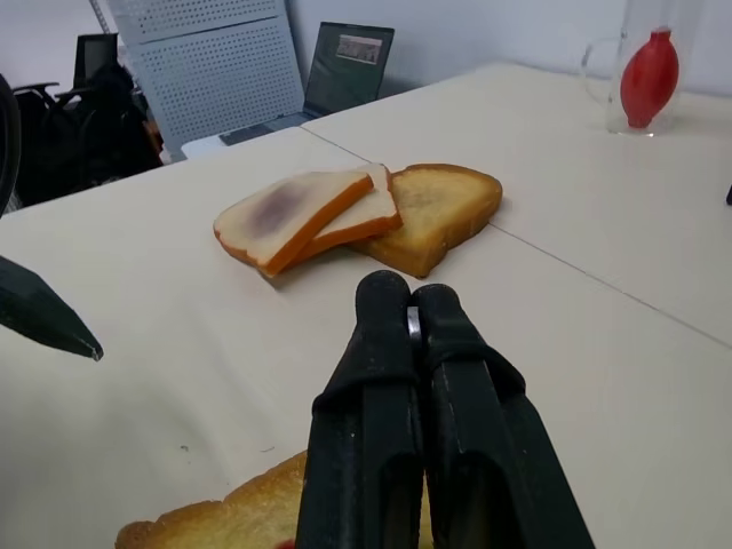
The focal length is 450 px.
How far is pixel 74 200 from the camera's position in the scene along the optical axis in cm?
52.4

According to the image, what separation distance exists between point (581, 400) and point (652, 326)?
0.07m

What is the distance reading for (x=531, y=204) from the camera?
0.38 m

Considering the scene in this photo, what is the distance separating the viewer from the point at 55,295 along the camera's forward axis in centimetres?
16.3

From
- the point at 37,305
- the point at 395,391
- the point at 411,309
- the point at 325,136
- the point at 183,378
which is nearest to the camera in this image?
the point at 395,391

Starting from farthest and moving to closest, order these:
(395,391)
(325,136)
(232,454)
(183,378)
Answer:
(325,136) → (183,378) → (232,454) → (395,391)

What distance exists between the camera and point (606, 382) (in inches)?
8.79

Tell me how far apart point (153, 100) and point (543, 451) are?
145.6cm

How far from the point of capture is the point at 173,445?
0.22m

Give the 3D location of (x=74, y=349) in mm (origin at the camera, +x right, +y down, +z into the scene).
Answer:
(-105, 27, 161)

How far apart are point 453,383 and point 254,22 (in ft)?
4.80

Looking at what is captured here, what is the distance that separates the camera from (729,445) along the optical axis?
0.19 m

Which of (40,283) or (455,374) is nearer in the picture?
(455,374)

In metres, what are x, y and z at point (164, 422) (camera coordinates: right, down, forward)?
(-0.105, 0.078, 0.237)

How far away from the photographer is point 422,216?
34.1cm

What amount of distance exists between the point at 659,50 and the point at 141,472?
53.9 cm

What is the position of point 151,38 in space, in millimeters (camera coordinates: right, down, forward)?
(-572, -649, 1202)

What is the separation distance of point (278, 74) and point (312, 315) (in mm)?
1277

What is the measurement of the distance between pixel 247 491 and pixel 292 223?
199 millimetres

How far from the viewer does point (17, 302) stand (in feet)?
0.50

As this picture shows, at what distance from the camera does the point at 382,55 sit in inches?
36.02

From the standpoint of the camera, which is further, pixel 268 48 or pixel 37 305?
pixel 268 48
